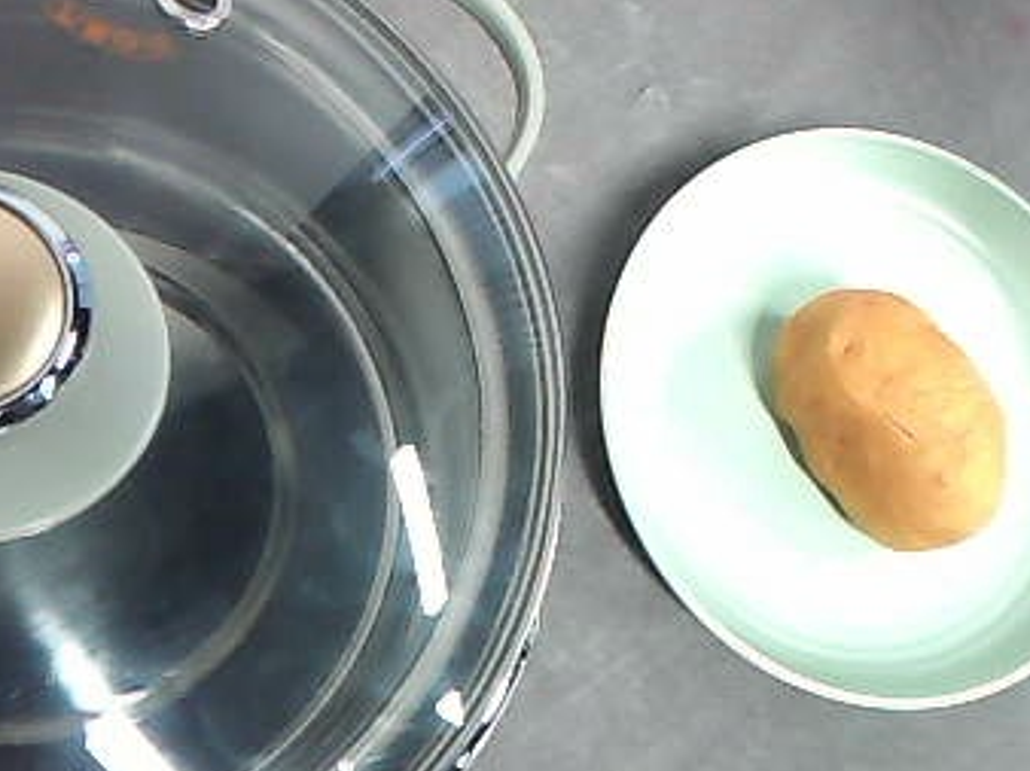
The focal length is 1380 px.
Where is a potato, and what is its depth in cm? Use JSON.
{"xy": [894, 412], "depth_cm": 44.6}
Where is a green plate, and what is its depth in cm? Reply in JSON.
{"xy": [799, 214], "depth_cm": 50.2}
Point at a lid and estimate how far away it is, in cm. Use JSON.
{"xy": [68, 306], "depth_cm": 23.6}
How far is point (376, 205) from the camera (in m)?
0.348
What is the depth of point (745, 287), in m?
0.495
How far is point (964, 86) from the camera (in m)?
0.542
